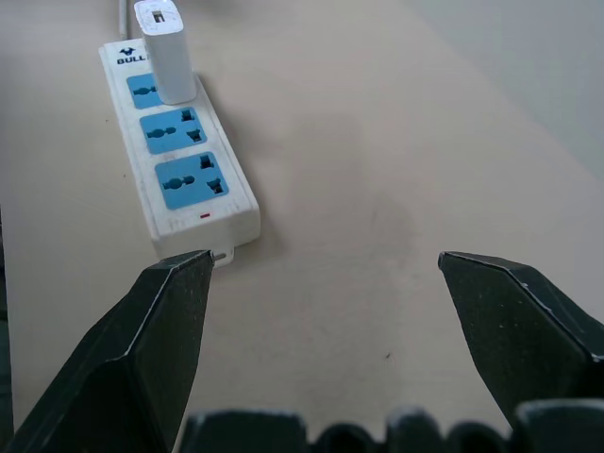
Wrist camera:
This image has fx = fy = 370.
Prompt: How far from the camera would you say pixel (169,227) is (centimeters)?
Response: 18.8

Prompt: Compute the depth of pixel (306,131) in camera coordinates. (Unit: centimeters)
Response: 28.4

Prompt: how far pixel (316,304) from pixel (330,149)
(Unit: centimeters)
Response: 12.2

